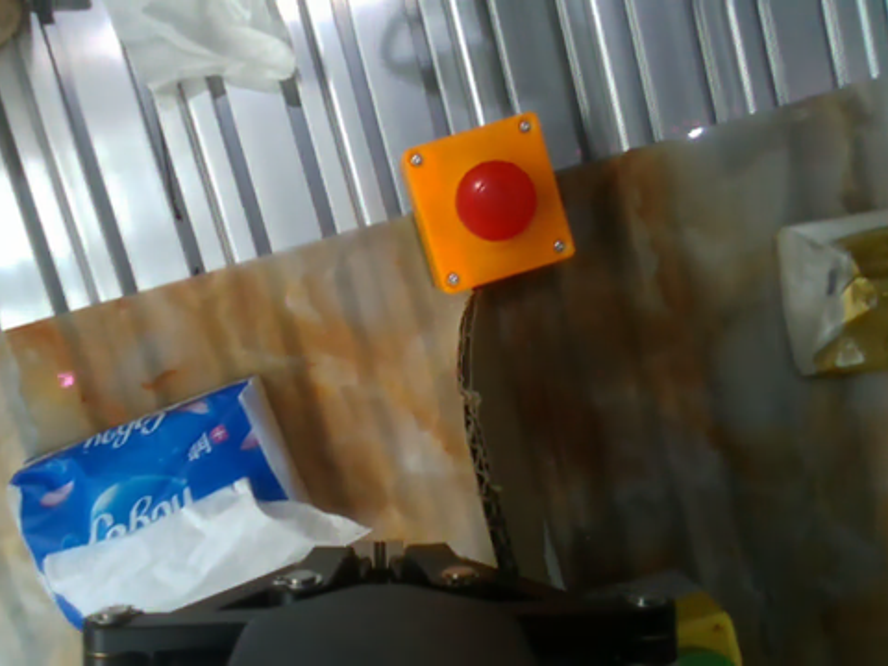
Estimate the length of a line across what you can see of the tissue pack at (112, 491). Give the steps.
Real size ~ 14.5 cm
Edge pixels: (20, 522), (280, 436)
Size in pixels = sqrt((280 - 20)**2 + (522 - 436)**2) = 274 px
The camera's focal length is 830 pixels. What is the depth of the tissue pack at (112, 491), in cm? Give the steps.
Distance = focal length * real size / size in pixels = 830 * 14.5 / 274 = 43.9 cm
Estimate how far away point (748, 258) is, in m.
0.505
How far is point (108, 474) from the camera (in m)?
0.446
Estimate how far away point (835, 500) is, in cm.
52.6
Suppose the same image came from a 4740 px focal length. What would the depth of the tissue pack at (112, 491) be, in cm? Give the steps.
Distance = focal length * real size / size in pixels = 4740 * 14.5 / 274 = 250.8 cm
